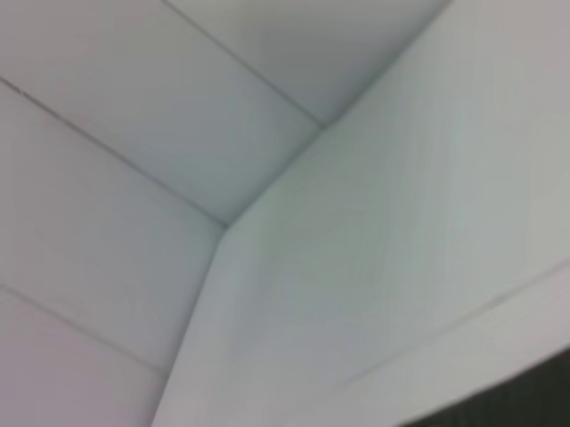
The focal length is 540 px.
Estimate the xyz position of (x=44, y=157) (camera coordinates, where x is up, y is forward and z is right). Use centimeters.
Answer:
(11.8, 109.5, -49.3)

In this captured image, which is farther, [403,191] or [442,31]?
[442,31]

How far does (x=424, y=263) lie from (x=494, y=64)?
0.251m

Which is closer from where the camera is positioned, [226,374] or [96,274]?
[226,374]

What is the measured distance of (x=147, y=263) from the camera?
1.122m

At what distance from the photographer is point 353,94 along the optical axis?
968 millimetres

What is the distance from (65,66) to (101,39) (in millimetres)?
111

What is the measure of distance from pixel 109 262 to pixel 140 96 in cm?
33.4

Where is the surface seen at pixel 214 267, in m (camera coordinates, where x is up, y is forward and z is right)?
(-0.113, 1.178, -0.166)

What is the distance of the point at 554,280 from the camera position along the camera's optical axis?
14.05 inches

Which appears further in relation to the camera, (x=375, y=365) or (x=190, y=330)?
(x=190, y=330)

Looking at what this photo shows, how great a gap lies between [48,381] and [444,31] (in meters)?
0.826

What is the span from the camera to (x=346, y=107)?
987 mm

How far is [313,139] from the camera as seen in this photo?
105.4cm

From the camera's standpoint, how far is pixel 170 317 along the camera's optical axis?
109.4 centimetres

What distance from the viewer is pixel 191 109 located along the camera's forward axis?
41.90 inches

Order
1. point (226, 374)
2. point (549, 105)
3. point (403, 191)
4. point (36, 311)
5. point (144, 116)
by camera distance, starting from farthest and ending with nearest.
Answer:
1. point (144, 116)
2. point (36, 311)
3. point (226, 374)
4. point (403, 191)
5. point (549, 105)

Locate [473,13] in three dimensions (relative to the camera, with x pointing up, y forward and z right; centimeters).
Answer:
(26.7, 71.9, 24.2)

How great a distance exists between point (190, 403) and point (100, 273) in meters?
0.352

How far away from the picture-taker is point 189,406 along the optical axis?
0.828m

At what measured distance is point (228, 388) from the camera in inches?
28.79

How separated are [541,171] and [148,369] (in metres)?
0.810

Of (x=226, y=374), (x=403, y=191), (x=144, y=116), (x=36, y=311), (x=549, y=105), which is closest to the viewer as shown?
(x=549, y=105)
